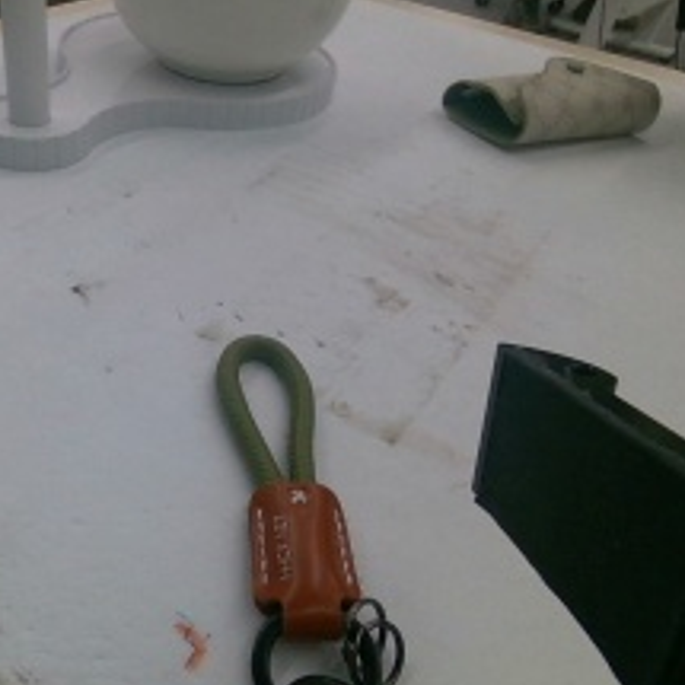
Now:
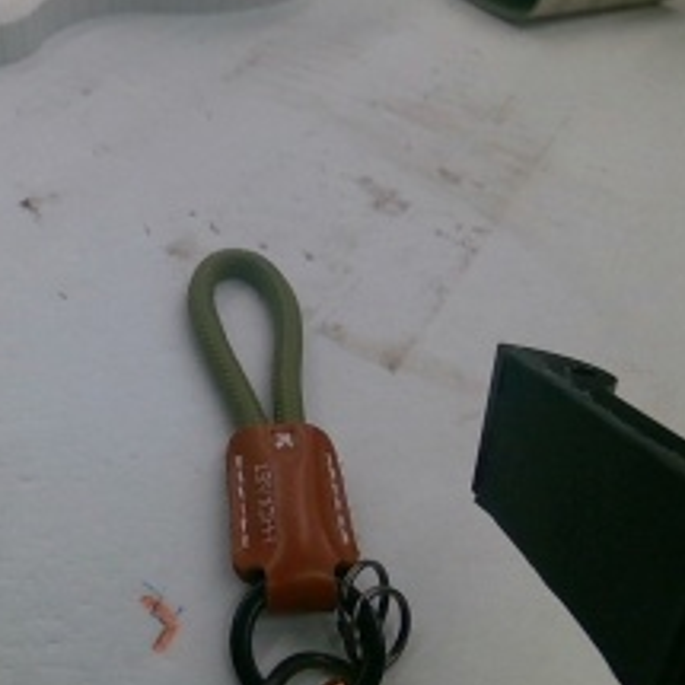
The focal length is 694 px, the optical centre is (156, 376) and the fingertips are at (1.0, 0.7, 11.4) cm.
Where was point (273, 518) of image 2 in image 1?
[288, 560]
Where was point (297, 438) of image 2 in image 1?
[310, 495]
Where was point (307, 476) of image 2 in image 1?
[318, 527]
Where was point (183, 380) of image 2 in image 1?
[211, 444]
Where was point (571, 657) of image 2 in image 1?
out of view
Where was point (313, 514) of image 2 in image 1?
[323, 559]
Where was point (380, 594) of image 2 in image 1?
[379, 626]
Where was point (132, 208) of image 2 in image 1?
[167, 297]
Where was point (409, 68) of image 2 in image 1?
[409, 184]
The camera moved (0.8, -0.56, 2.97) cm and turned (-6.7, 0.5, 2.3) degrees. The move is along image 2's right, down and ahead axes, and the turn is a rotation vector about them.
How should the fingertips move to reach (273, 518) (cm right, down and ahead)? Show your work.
Same point in image 1: (288, 560)
Lens distortion: small
With the camera's turn undone = (288, 560) rotated by (6.7, -0.5, -2.3) degrees = (284, 470)
Parallax in y = 470 - 518 = -48 px
Pixels from centre = 470 - 376 = 94 px
Depth = (focal length * move down - pixels from centre * move ahead) / parallax = (694 * (-0.56) - 94 * 2.97) / (-48) = (-388.64 - 279.18) / (-48) = -667.82 / (-48) = 13.9 cm
Right of the camera = (x - centre x) * depth / focal length = (273 - 156) * 13.9 / 694 = 2.3 cm
Down from the camera = (y - centre y) * depth / focal length = (518 - 376) * 13.9 / 694 = 2.8 cm
From the fingertips = (right, down, depth) - fingertips = (2.3, 2.8, 13.9) - (1.0, 0.7, 11.4) = (1.3, 2.1, 2.5) cm
Between the fingers? no
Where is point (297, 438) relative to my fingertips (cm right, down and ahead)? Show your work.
Same point in image 1: (310, 495)
Lens distortion: small
With the camera's turn undone = (310, 495) rotated by (6.7, -0.5, -2.3) degrees = (305, 407)
Parallax in y = 407 - 438 = -31 px
Pixels from centre = 407 - 376 = 31 px
Depth = (focal length * move down - pixels from centre * move ahead) / parallax = (694 * (-0.56) - 31 * 2.97) / (-31) = (-388.64 - 92.07) / (-31) = -480.71 / (-31) = 15.5 cm
Right of the camera = (x - centre x) * depth / focal length = (297 - 156) * 15.5 / 694 = 3.1 cm
Down from the camera = (y - centre y) * depth / focal length = (438 - 376) * 15.5 / 694 = 1.4 cm
From the fingertips = (right, down, depth) - fingertips = (3.1, 1.4, 15.5) - (1.0, 0.7, 11.4) = (2.1, 0.7, 4.1) cm
Between the fingers? no
